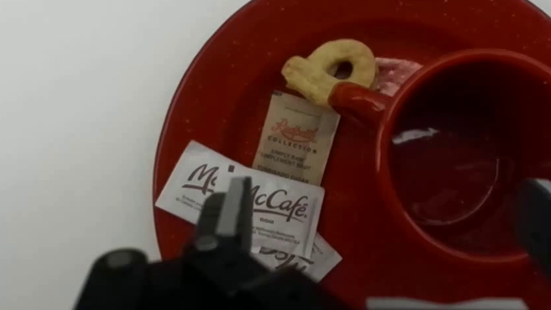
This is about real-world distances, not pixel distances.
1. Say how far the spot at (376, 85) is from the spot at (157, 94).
13.2 cm
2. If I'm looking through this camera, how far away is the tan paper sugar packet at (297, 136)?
That's 27.9 cm.
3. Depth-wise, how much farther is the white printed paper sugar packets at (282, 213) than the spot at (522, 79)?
I'd say 6.6 cm.
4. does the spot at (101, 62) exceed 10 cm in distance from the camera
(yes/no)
Yes.
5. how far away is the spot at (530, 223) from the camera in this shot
15.0 cm, roughly.
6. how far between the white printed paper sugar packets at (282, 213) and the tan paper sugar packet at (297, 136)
I get 4.5 cm.
